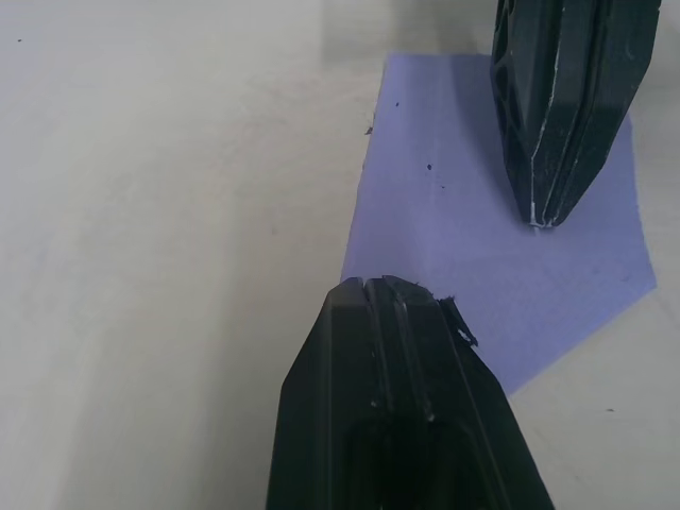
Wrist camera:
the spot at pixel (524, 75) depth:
9.2 centimetres
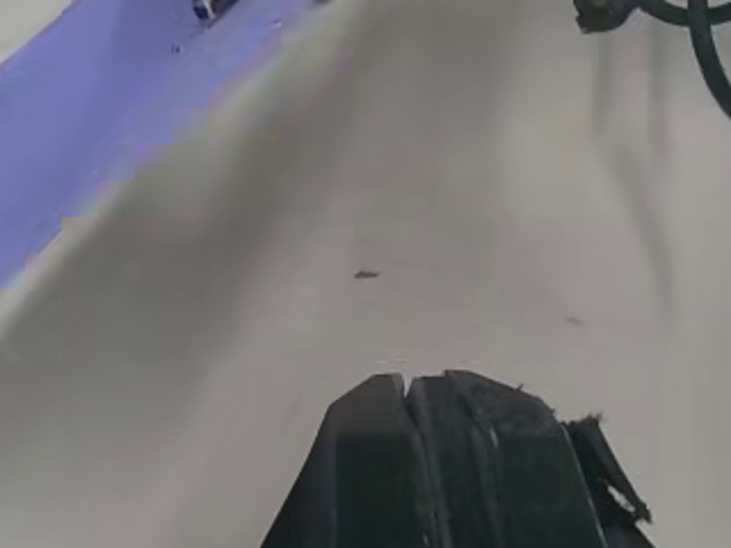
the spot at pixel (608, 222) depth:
28.5 centimetres
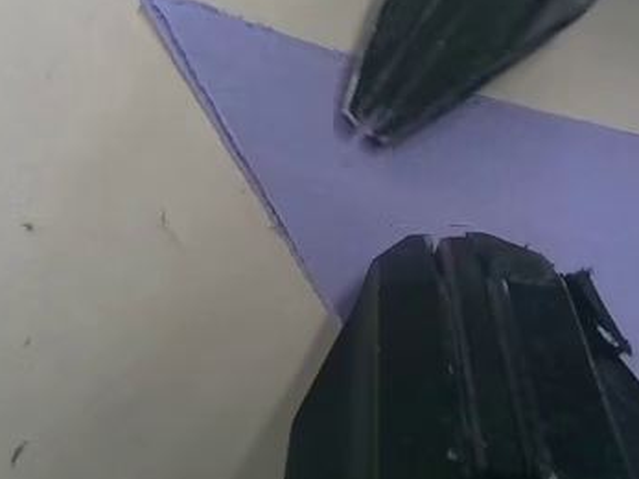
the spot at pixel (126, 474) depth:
8.4 centimetres
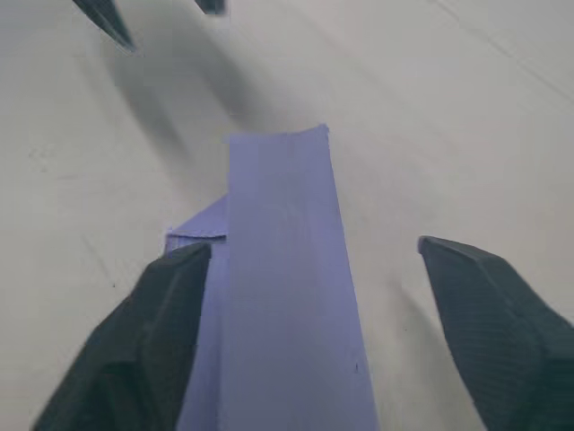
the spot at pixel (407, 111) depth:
19.2 centimetres
